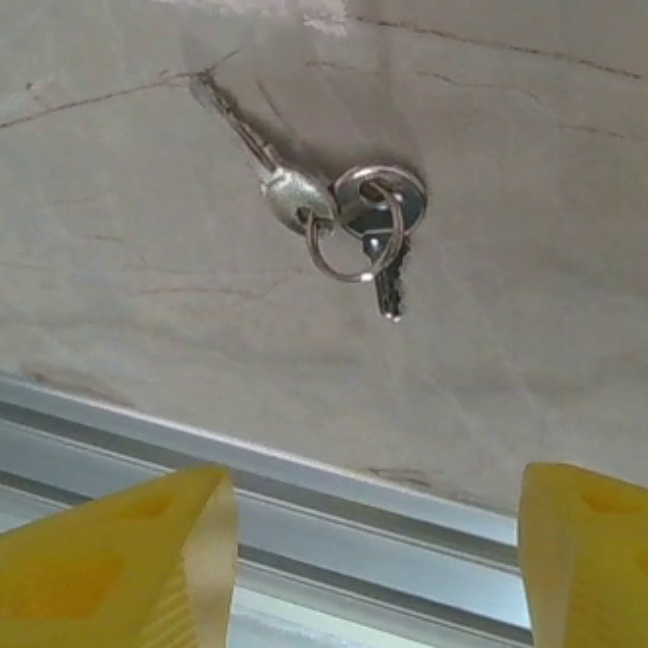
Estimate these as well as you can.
[request] If you listed the objects in the order a Hebrew reader scans a line, which comes first, the shorter key @ (387, 283) or the aluminium rail @ (38, 417)?
[reply] the shorter key
[request] If the shorter key @ (387, 283) and the aluminium rail @ (38, 417) swapped places, would the shorter key @ (387, 283) end up farther right in the picture?
[reply] no
